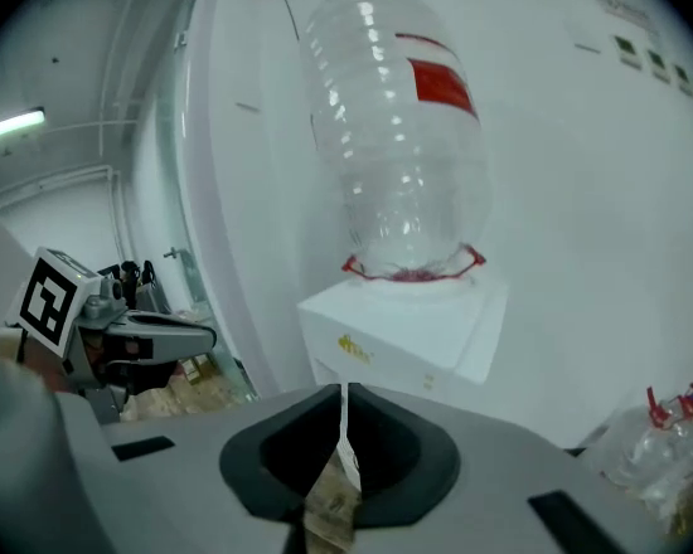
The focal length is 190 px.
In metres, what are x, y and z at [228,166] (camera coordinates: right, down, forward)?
(-0.339, -0.325, 0.465)

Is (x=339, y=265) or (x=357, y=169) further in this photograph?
(x=339, y=265)

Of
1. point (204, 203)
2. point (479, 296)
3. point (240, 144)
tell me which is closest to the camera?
point (479, 296)

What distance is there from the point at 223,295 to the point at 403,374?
51.8 cm

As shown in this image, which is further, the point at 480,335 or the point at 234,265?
the point at 234,265

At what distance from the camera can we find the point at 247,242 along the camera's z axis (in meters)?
0.536

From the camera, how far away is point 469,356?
14.8 cm

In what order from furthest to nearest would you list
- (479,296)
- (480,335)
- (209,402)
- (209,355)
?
(209,355)
(209,402)
(479,296)
(480,335)

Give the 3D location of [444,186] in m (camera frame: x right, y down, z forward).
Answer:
(0.138, -0.130, 0.244)

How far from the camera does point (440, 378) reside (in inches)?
5.76

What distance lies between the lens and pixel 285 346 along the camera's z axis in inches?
25.98

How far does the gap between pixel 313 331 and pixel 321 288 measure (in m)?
0.364

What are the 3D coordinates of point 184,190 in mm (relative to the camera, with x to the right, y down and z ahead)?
(-433, -240, 401)

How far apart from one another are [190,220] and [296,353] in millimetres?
580

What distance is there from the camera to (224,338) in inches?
20.55

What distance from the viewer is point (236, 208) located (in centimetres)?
49.9

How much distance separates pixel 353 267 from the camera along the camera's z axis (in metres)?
0.307

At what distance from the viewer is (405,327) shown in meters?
0.200

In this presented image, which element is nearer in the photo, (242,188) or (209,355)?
(242,188)

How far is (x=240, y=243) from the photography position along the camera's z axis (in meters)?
0.517

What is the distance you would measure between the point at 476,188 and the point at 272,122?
65.4cm

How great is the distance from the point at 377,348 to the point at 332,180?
48.9 cm

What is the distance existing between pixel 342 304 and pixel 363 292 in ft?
0.130
